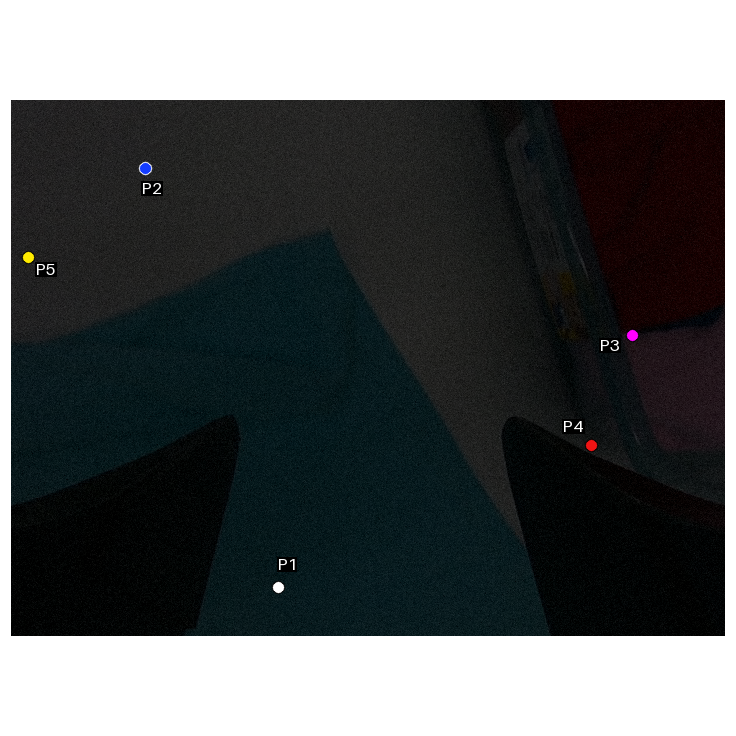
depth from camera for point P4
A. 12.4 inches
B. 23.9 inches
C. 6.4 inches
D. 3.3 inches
A.
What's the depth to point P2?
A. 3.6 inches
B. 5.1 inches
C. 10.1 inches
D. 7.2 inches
C.
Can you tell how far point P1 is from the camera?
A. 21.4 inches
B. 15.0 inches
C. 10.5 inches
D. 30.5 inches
C.
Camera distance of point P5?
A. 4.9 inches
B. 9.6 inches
B.
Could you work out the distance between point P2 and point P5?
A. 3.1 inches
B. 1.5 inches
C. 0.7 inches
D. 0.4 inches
A.
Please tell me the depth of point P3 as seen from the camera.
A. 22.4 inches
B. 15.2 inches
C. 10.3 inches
C.
